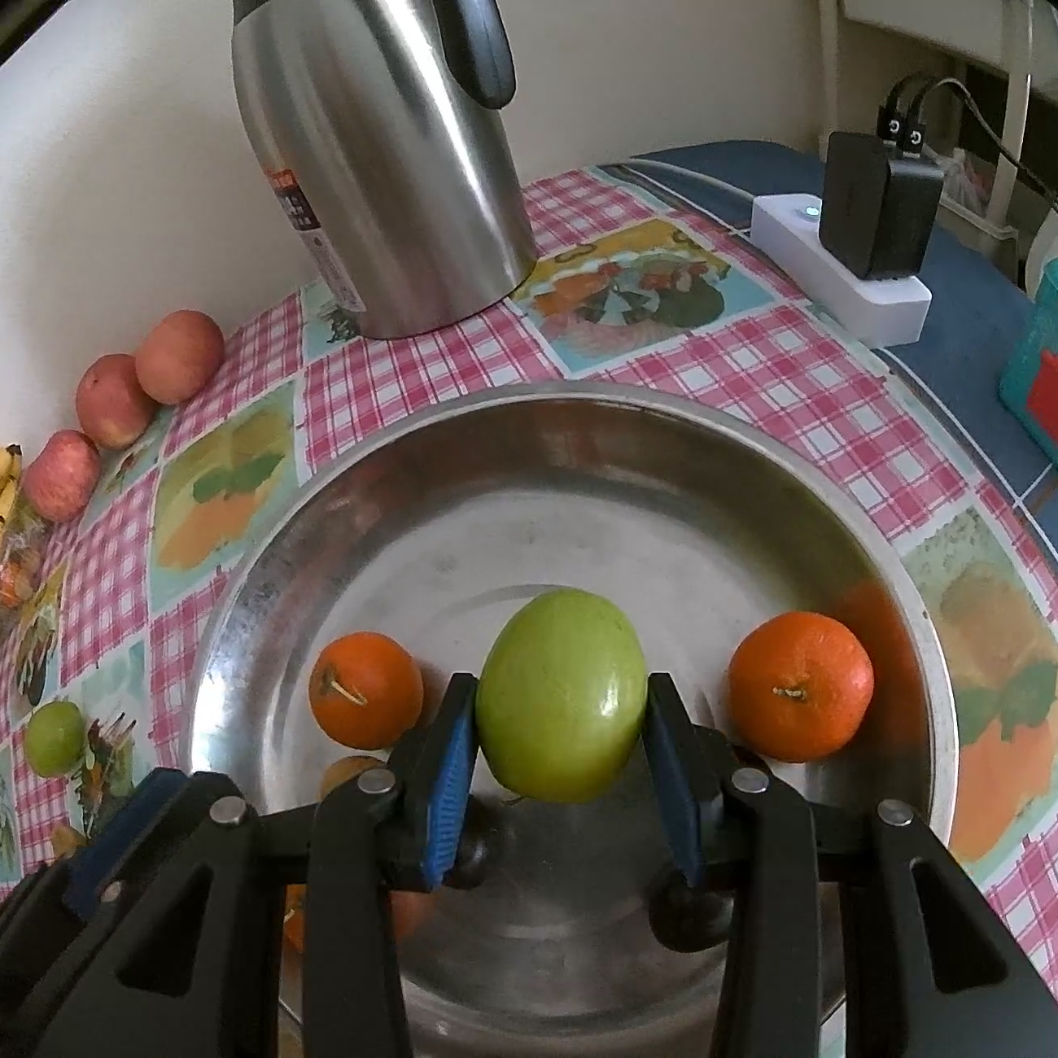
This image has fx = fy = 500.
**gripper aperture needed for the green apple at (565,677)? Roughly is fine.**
4 centimetres

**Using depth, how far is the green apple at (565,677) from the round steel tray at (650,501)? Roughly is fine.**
8 centimetres

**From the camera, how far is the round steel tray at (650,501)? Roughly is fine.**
16 centimetres

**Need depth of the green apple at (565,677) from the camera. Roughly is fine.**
10 centimetres

